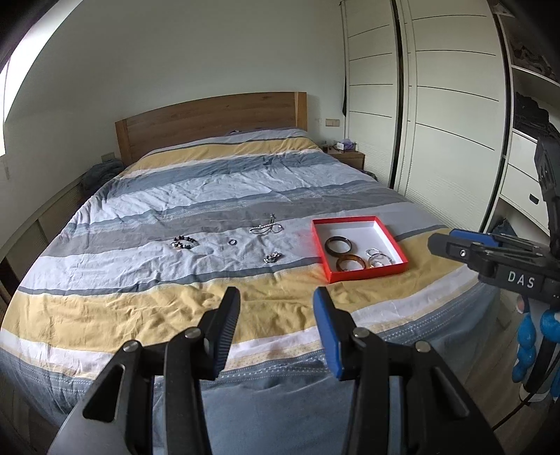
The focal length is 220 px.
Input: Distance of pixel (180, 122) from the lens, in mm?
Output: 1607 millimetres.
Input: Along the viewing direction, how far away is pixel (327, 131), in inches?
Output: 82.1 inches.
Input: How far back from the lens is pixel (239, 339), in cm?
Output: 34.1 centimetres.
